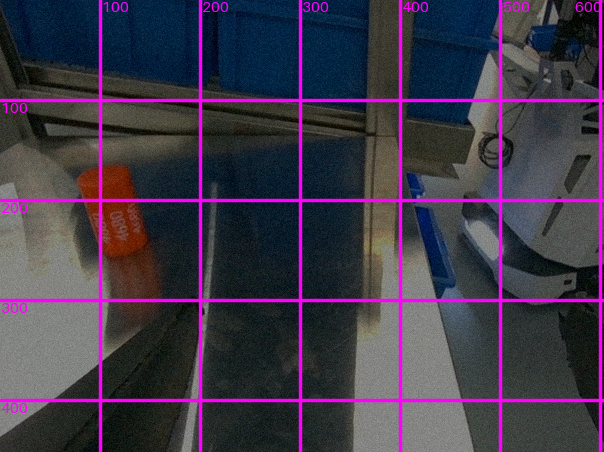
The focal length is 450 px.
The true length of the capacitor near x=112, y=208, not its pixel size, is 0.094 m.
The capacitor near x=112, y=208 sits 0.433 m from the camera.
